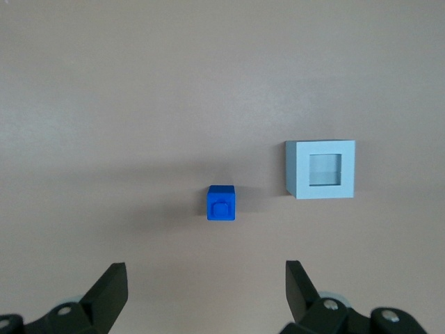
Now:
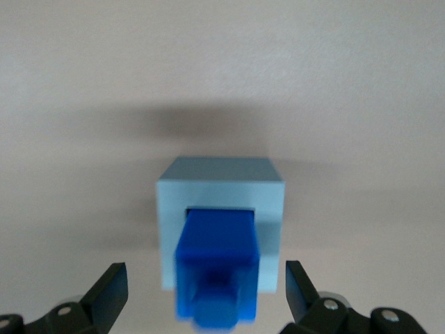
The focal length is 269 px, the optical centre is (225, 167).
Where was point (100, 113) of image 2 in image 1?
[245, 120]
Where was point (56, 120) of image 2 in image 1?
[221, 124]
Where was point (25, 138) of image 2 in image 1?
[203, 135]
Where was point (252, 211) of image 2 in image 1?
[340, 155]
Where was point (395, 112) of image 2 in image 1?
[399, 112]
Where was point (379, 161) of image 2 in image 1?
[394, 138]
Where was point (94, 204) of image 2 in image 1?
[238, 171]
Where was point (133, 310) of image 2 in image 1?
[256, 239]
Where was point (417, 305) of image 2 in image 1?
[427, 226]
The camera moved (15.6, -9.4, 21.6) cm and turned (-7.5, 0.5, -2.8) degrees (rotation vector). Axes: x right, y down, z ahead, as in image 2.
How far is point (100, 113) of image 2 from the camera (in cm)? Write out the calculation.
In image 1: (245, 120)
Lens distortion: small
Corrected for the turn = (245, 120) rotated by (7.5, -0.5, 2.8) degrees = (246, 84)
Shift in x = 246 − 100 = 146 px
Pixels from centre = 246 − 225 = 21 px
Depth = (focal length × move right − pixels from centre × move ahead) ÷ shift = (269 × 15.6 − 21 × 21.6) ÷ 146 = (4196.4 − 453.6) ÷ 146 = 3742.8 ÷ 146 = 25.6 cm
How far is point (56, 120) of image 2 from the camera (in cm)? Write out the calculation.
In image 1: (221, 124)
Lens distortion: small
Corrected for the turn = (221, 124) rotated by (7.5, -0.5, 2.8) degrees = (222, 87)
Shift in x = 222 − 56 = 166 px
Pixels from centre = 222 − 225 = -3 px
Depth = (focal length × move right − pixels from centre × move ahead) ÷ shift = (269 × 15.6 − (-3) × 21.6) ÷ 166 = (4196.4 − (-64.8)) ÷ 166 = 4261.2 ÷ 166 = 25.7 cm
